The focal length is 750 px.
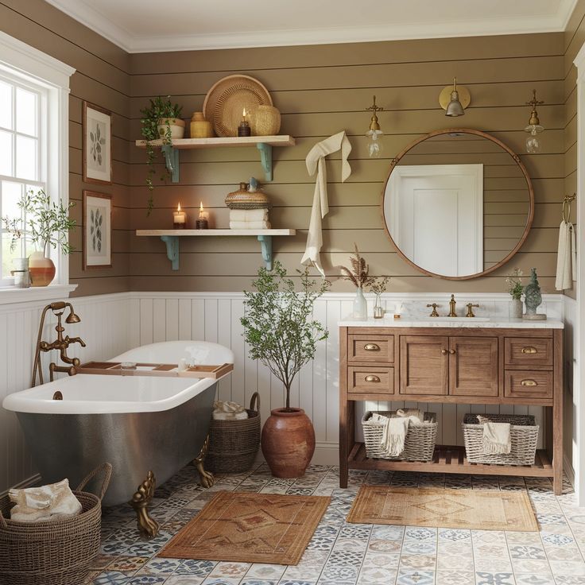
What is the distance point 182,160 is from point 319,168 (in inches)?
36.2

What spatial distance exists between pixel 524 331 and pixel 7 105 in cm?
292

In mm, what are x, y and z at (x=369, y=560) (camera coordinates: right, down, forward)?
(329, 1138, 3166)

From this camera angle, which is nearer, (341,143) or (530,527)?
(530,527)

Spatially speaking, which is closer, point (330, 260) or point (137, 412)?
point (137, 412)

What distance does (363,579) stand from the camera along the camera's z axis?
9.78 feet

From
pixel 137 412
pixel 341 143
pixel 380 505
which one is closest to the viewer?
pixel 137 412

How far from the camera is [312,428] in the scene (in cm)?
439

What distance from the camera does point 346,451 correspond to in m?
4.20

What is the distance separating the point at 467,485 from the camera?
13.8ft

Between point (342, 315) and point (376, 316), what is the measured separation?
1.05ft

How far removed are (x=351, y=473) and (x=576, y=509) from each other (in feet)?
4.22

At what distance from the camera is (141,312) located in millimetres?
4969

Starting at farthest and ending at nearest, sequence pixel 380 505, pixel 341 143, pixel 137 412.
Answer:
pixel 341 143
pixel 380 505
pixel 137 412

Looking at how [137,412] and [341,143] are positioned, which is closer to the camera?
[137,412]

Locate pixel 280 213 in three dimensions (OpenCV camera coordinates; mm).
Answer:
(-73, -503, 4746)

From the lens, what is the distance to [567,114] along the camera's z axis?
14.2ft

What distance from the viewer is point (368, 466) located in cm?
421

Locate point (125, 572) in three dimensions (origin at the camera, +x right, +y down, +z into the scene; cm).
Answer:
(-68, 114, 304)

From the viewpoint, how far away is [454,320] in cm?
418

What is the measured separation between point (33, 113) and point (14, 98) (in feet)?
0.54

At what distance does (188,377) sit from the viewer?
3988 mm

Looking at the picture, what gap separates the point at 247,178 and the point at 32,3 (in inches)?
64.2
